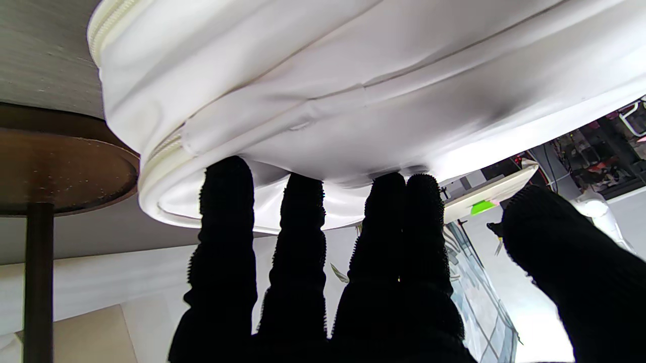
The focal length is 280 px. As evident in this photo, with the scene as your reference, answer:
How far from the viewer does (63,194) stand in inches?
7.83

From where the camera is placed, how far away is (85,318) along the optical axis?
0.333 metres

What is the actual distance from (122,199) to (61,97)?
0.119 meters

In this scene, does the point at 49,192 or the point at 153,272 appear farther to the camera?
the point at 153,272

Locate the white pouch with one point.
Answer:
(353, 91)

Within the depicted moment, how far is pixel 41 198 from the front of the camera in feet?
0.639

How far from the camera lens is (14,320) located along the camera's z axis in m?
0.293

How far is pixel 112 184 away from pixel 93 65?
11.1 centimetres

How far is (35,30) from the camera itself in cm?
10.7

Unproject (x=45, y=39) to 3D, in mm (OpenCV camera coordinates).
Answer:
(-117, -57, 111)

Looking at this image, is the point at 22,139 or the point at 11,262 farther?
the point at 11,262

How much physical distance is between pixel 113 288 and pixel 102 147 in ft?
0.972

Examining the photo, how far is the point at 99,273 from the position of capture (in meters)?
0.362

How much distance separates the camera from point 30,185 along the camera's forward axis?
177 mm

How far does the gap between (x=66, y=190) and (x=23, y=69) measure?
0.111m

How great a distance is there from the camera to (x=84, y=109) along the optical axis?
0.487ft

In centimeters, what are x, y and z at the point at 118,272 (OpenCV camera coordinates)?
(-29.0, 13.0, 37.7)

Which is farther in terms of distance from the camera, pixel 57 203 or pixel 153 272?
pixel 153 272
